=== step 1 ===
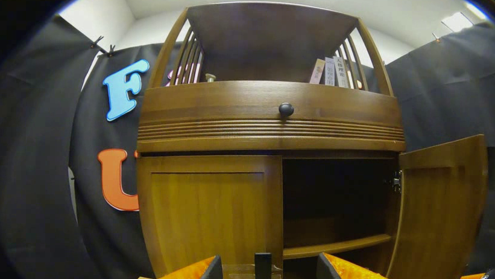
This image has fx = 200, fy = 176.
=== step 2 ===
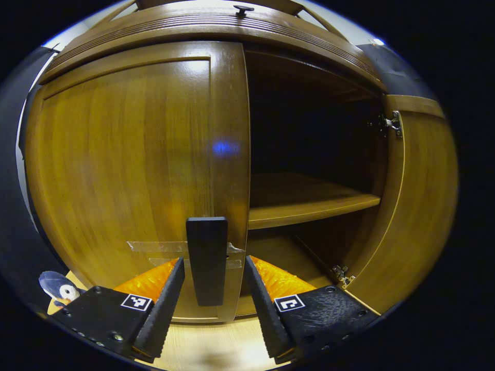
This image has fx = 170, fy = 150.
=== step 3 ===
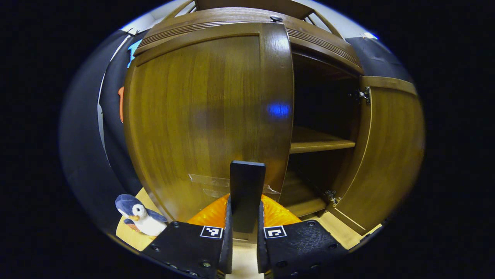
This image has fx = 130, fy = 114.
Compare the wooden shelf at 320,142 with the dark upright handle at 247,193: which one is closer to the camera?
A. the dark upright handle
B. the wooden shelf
A
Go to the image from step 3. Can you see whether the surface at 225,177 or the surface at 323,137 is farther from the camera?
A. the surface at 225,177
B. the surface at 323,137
B
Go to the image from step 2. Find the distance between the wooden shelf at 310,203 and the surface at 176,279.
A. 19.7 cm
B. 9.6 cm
A
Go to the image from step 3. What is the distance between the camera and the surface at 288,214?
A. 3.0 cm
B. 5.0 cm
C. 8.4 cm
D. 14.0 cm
C
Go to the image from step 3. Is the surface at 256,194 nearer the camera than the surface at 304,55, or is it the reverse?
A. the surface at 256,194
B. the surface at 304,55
A
